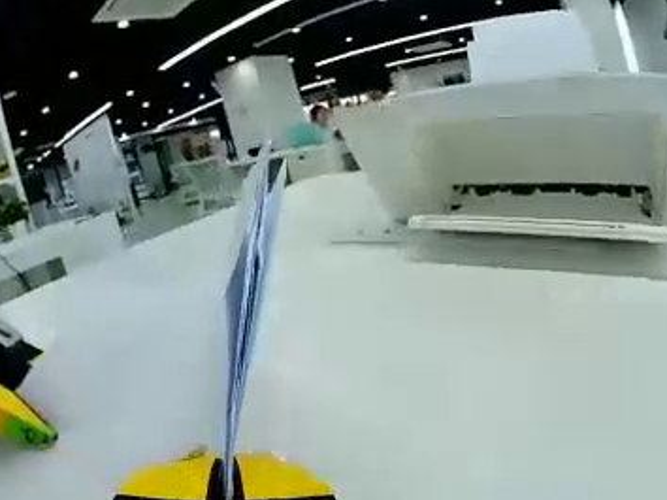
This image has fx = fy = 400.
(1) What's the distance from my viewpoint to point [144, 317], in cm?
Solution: 33.9 cm.
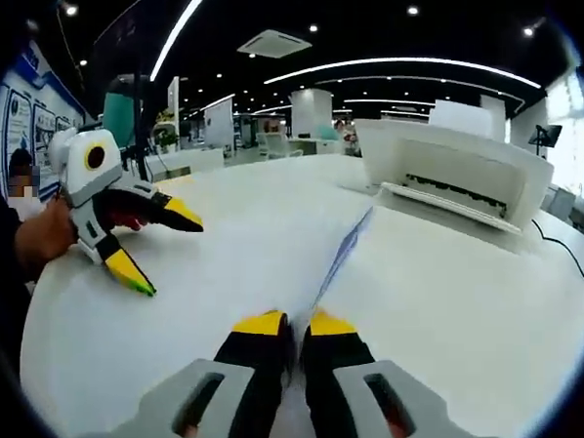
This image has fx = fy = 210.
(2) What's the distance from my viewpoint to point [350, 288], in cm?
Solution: 14.7 cm.
